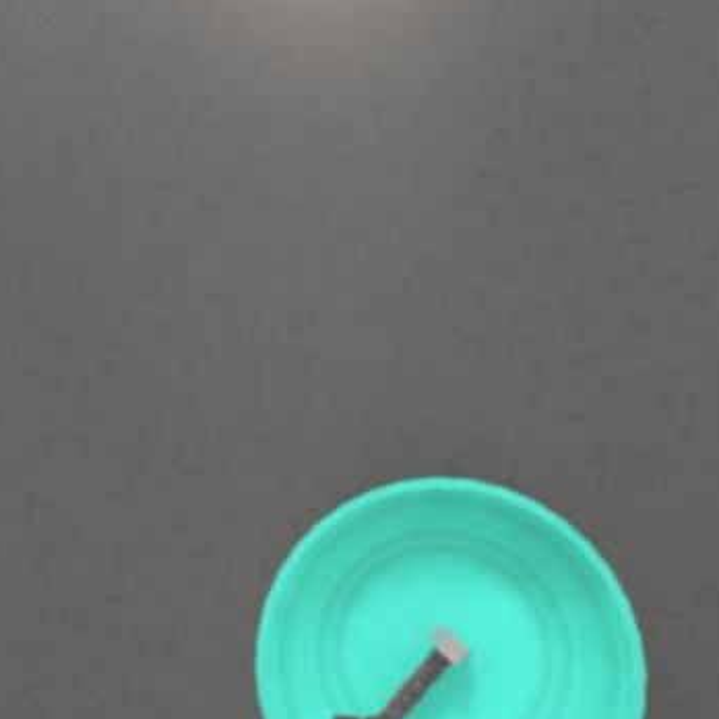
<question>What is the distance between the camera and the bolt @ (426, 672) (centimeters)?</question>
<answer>20.6 centimeters</answer>
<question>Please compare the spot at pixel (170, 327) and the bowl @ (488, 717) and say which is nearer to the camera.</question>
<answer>the bowl @ (488, 717)</answer>
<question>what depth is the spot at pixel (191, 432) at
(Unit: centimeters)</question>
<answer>23.9 centimeters</answer>
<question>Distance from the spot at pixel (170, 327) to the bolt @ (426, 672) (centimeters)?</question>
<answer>14.9 centimeters</answer>
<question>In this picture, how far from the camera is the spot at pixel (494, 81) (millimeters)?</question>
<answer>251 millimeters</answer>
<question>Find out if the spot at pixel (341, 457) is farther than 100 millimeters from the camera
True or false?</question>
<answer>true</answer>
